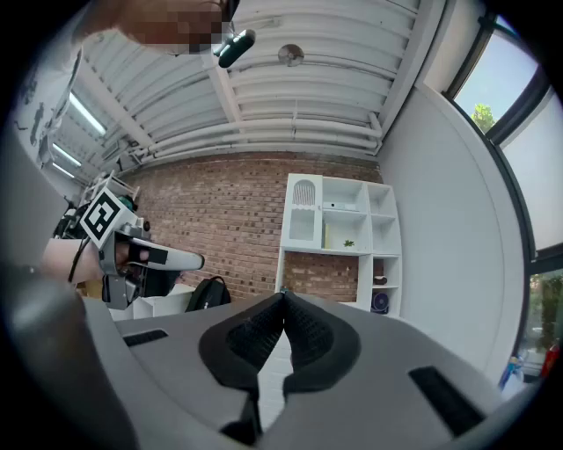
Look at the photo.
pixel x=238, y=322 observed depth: 58 millimeters.
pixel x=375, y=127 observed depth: 1142 millimeters.
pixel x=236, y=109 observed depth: 1327 millimeters.
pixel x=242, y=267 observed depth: 1315 millimeters.
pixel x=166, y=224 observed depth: 1558 millimeters.
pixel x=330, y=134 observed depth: 1447 millimeters.
